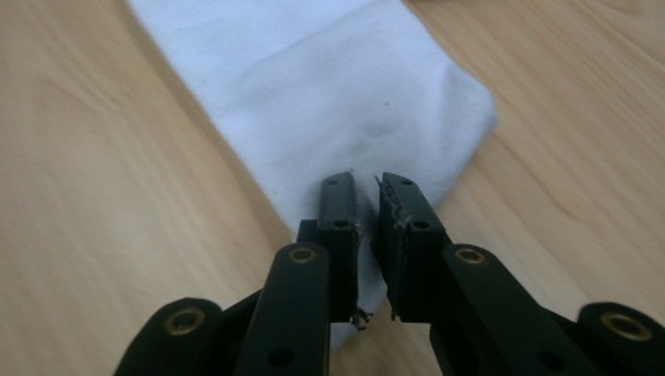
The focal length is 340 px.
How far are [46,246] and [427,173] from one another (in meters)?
0.121

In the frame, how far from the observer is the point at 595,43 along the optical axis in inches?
5.71

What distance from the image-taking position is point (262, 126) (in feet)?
0.336

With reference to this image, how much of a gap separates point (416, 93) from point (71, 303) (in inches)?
4.98

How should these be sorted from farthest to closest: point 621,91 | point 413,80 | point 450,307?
point 621,91
point 413,80
point 450,307

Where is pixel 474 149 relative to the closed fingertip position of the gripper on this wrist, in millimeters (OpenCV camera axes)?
(42, -20, 8)

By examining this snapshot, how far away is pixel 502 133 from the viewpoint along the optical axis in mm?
130

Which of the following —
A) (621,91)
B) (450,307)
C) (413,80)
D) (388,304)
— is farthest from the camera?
(621,91)

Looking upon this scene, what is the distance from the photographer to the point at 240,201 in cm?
11.5

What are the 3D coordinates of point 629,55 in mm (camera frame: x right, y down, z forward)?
(127, -56, 144)

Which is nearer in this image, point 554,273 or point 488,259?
point 488,259

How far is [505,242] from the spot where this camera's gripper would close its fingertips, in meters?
0.054

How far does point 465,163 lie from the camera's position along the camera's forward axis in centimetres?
11.4

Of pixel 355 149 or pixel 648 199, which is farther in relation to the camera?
pixel 648 199

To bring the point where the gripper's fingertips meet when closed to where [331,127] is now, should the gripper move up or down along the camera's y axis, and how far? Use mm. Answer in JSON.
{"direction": "up", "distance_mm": 25}

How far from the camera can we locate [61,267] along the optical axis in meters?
0.106

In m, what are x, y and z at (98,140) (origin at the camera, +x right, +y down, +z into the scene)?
(-0.081, -0.017, 0.118)

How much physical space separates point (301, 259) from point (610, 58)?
0.160 m

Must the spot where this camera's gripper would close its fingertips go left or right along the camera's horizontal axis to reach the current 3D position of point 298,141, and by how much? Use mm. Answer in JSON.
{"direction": "left", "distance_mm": 19}

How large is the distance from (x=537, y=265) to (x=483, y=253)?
62 millimetres

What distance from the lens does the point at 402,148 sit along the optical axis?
0.105 m

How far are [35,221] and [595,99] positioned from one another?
0.210 meters

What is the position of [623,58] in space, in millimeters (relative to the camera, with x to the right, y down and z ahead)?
(124, -55, 144)

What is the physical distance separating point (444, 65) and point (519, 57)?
46mm

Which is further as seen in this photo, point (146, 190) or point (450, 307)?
point (146, 190)

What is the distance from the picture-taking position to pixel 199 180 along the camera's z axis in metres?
0.116

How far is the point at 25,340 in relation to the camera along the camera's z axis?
0.327 ft
